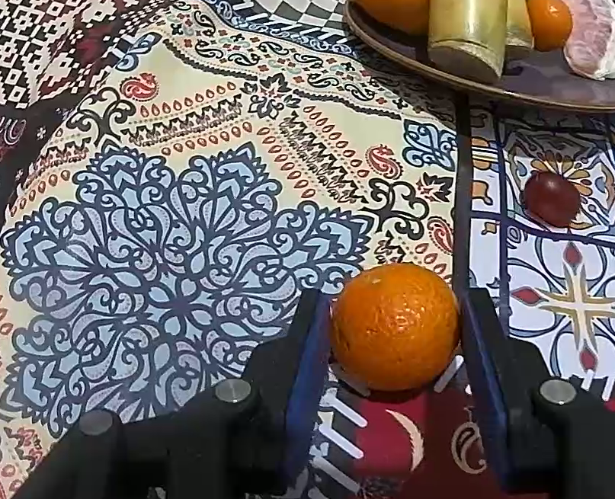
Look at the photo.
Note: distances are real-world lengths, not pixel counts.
Question: How far does pixel (352, 164) sit from pixel (59, 370)? Answer in a sentence.
Answer: I'd say 13.1 centimetres.

Question: How far does pixel (142, 162) sit from pixel (581, 238)? Answer in a sentence.
Answer: I'd say 17.8 centimetres.

Question: How far does pixel (75, 152) sit from pixel (588, 43)? Answer in a sentence.
Answer: I'd say 26.8 centimetres.

Question: Okay, pixel (588, 43) versus pixel (142, 162): which one's closer to the camera? Answer in a sentence.
Answer: Pixel (142, 162) sits closer.

Question: 8 centimetres — is pixel (581, 238) closer than that to the camera? Write 1 for yes and 0 for no.
Answer: 0

Question: What depth does the camera see pixel (385, 50) at? Tell me briefly.
Answer: Estimated at 19.4 centimetres.

Question: How far does pixel (59, 370) lie from the point of view of this shot? Tell me briefly.
Answer: Roughly 12.6 centimetres.

